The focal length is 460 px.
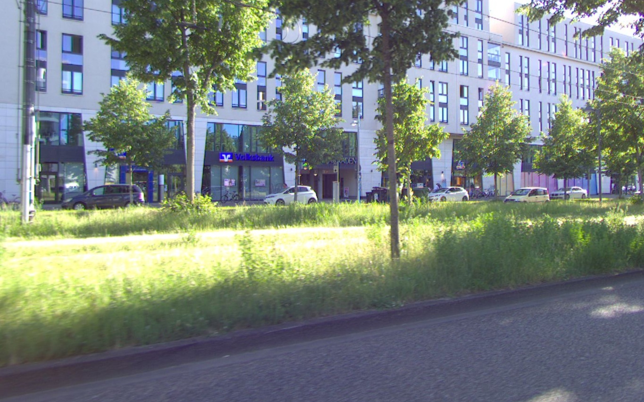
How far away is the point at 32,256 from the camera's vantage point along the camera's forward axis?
823cm

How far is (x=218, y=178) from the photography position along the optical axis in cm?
4202

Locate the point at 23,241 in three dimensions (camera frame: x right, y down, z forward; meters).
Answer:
(-6.44, 0.83, 10.18)

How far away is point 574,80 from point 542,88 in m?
8.11

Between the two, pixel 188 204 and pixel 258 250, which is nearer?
pixel 258 250

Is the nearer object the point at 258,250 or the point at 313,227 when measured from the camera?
the point at 258,250

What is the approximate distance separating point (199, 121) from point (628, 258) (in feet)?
124

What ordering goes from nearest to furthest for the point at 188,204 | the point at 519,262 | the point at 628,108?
the point at 519,262 < the point at 188,204 < the point at 628,108

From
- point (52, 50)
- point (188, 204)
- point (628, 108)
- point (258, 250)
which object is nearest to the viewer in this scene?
point (258, 250)

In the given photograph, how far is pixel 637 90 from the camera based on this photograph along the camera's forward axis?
29025 mm

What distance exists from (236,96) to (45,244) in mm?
35035

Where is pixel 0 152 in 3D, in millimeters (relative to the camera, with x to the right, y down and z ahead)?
(-23507, -3410, 34111)

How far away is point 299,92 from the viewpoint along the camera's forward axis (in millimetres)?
29451

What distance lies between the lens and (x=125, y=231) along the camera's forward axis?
1264 centimetres

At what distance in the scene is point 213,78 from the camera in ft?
61.8

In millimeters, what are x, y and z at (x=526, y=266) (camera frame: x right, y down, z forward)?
(2822, 870, 6431)

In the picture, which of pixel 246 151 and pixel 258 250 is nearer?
pixel 258 250

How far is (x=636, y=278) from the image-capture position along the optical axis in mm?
7043

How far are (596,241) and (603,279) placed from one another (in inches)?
21.5

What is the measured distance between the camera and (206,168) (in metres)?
42.0

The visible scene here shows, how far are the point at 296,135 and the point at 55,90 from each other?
64.6ft

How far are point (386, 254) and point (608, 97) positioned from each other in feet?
109

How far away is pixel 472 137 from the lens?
40253 millimetres
